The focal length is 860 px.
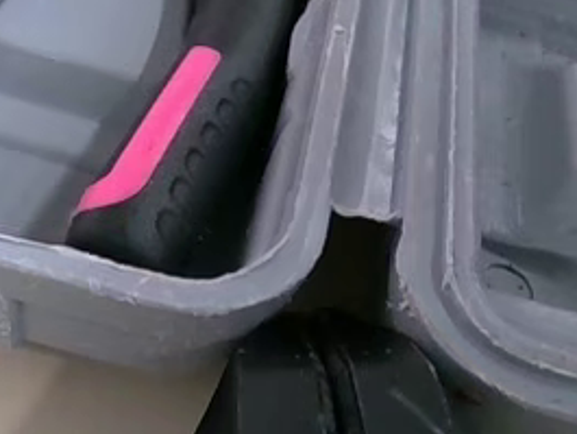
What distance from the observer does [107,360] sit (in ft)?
0.30

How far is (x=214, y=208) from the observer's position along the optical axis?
9.5cm

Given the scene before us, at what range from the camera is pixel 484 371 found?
0.08 m

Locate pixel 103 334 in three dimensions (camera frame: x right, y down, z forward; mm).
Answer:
(-18, 12, 85)

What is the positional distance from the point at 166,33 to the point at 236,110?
26 millimetres

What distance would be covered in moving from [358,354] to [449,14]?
5.2cm

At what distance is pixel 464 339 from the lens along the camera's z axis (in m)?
0.08

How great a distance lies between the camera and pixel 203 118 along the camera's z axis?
0.10m

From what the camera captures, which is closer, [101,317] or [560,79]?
[101,317]

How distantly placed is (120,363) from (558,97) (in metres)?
0.07

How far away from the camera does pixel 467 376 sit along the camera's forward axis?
0.262 ft

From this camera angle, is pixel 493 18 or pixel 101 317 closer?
pixel 101 317

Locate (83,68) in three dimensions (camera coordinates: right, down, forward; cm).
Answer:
(-2.7, -1.9, 11.2)

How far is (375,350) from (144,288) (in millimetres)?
22

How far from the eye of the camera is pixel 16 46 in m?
0.11

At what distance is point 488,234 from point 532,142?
0.02 meters

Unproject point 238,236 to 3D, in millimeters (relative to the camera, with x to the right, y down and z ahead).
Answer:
(-6, 2, 97)

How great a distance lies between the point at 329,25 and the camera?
109mm

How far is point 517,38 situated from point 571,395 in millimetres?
77

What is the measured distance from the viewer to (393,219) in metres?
0.09

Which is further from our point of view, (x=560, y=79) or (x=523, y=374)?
(x=560, y=79)
